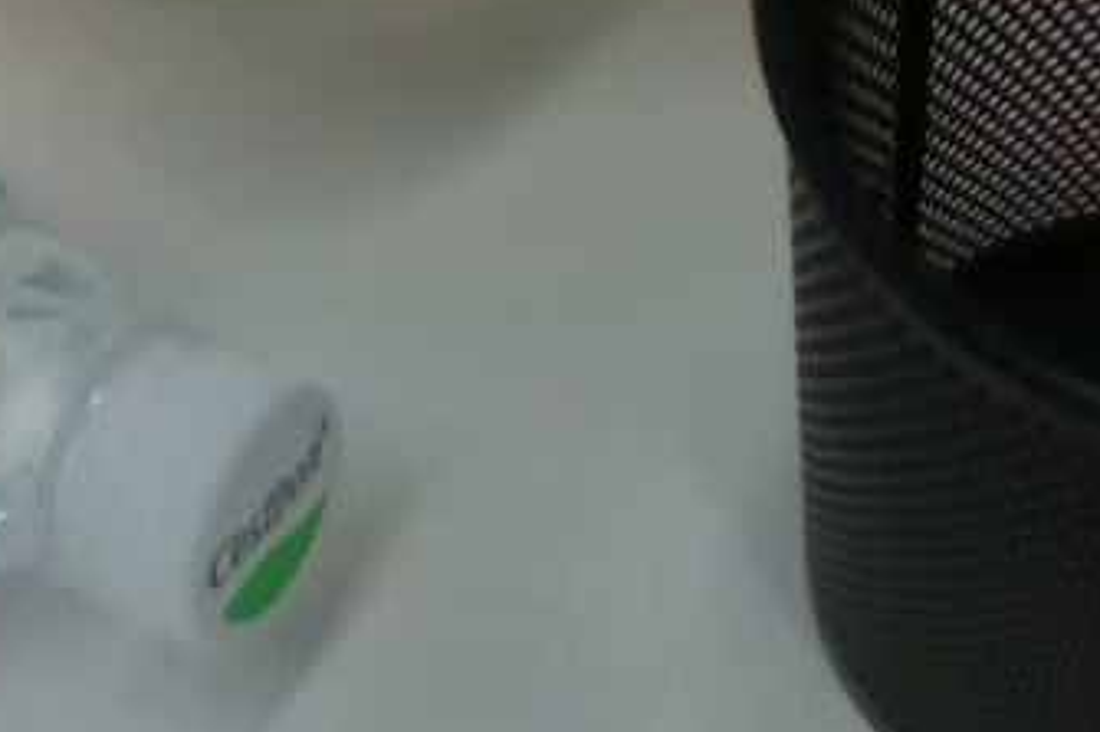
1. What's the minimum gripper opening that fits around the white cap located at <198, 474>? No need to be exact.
Best guess: 3 centimetres.
